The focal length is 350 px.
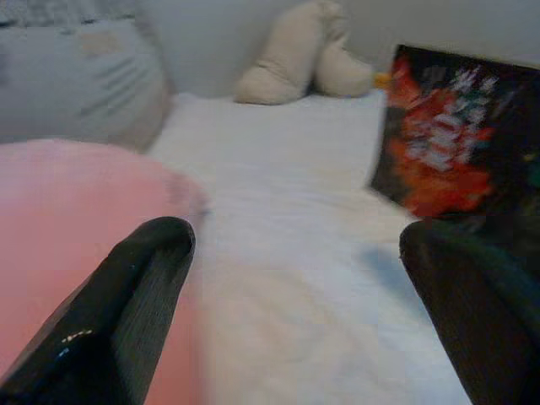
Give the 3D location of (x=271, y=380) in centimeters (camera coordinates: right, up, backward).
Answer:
(-0.2, -15.1, -29.1)

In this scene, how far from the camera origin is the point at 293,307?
0.35 meters

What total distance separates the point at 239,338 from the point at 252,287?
0.07 metres

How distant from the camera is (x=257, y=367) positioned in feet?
0.98

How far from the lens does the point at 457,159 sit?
0.29m

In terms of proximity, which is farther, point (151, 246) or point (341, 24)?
point (341, 24)

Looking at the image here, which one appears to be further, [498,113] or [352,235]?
[352,235]

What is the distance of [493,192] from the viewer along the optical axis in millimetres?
270

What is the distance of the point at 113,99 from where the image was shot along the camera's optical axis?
65.2 centimetres

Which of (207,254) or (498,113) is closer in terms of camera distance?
(498,113)

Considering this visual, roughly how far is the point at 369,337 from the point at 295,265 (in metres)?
0.12

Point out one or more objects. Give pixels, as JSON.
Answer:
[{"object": "plain pale wall", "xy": [252, 33]}]

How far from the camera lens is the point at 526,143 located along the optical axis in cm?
24.2

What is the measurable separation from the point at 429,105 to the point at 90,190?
305 millimetres

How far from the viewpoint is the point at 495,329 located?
6.5cm

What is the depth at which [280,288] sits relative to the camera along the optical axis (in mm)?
372

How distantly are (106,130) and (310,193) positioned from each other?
37.8 cm

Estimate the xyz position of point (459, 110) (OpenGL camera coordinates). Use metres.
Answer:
(0.149, 0.074, -0.274)
